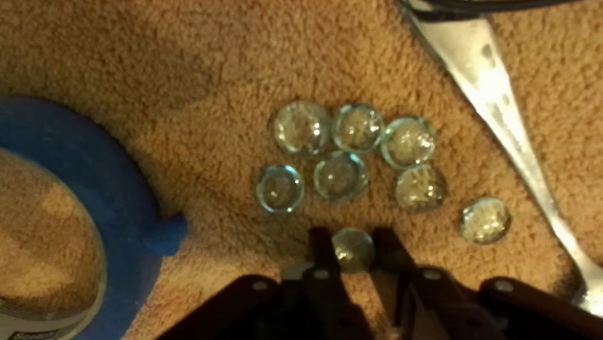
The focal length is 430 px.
Query: Ignore everything else; how wide is the single bead? Tell me briefly.
Result: Just about 1.8 cm.
Query: Can you measure the blue tape roll at (126, 187) to the metal spoon at (507, 125)? Tell me briefly.
Result: Straight line: 13.4 cm.
